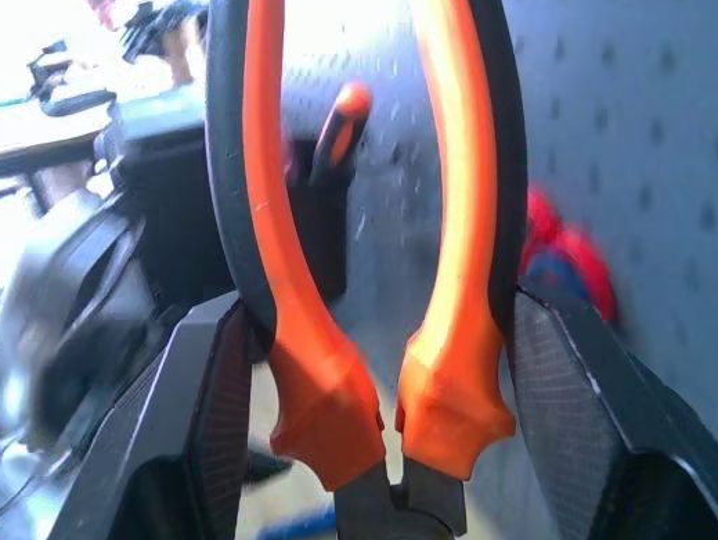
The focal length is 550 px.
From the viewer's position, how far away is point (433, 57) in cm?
8.8

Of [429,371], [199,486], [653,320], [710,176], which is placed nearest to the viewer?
[199,486]

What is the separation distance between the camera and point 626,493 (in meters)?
0.067

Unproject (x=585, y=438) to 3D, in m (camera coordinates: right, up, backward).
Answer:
(0.029, -0.021, -0.072)

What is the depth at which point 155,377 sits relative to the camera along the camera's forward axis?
0.073 metres

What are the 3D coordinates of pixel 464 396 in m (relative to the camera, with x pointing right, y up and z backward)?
(0.017, -0.021, -0.092)

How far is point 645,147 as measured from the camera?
0.707ft

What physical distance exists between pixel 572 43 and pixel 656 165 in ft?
0.205

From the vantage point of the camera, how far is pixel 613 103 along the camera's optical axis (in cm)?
22.2

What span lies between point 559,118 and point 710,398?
131mm

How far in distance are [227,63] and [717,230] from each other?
190 mm

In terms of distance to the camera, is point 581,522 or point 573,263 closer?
point 581,522

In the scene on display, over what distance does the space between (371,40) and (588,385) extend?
0.366 meters

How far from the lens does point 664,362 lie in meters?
0.239

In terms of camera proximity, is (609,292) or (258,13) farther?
(609,292)

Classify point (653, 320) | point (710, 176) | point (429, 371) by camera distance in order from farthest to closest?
point (653, 320) > point (710, 176) > point (429, 371)

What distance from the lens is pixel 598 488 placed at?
0.225 ft

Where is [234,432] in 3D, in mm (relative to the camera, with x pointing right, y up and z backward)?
(-19, -25, -83)

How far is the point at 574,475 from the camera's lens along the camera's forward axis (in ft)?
0.244

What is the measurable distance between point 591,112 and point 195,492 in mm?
224

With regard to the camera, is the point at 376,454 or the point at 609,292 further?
the point at 609,292

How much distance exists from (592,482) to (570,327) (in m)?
0.021

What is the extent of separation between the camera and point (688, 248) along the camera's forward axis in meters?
0.213
